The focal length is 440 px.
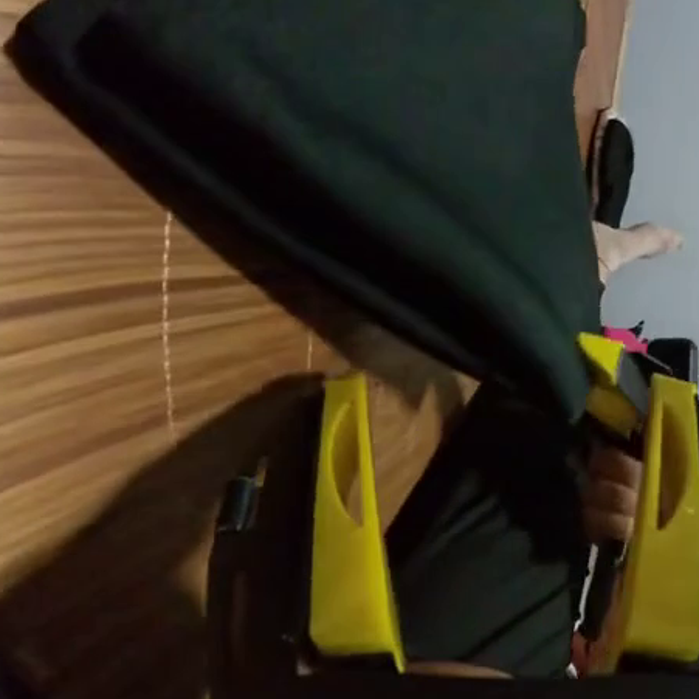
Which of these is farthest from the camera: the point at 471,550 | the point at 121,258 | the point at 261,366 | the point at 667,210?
the point at 667,210

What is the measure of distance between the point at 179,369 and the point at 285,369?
6.1 centimetres

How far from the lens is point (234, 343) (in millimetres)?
183

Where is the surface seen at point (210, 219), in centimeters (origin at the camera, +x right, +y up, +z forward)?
(-5.2, 4.5, 15.5)

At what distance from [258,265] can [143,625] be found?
15.6cm

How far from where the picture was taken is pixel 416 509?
379 millimetres

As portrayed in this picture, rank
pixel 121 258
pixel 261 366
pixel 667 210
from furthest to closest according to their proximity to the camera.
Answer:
1. pixel 667 210
2. pixel 261 366
3. pixel 121 258

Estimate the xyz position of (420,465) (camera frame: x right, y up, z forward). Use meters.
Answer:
(0.063, -0.108, 0.397)

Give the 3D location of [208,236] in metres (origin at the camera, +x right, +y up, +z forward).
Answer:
(-0.052, 0.040, 0.158)

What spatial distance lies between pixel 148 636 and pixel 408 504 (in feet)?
0.872

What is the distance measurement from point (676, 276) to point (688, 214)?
0.369 m

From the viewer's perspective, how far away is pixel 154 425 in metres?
0.158

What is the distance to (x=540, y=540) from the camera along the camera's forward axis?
0.365 metres

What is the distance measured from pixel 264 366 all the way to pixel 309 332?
0.032 m

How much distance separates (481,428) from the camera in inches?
17.51

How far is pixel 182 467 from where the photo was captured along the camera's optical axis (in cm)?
17.2

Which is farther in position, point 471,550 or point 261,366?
point 471,550

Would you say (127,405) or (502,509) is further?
(502,509)

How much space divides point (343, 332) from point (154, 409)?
11.5cm

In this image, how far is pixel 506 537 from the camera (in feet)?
1.186

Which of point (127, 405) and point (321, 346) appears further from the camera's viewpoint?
point (321, 346)

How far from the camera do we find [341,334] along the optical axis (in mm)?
242

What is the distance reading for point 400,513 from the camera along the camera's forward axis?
375 mm
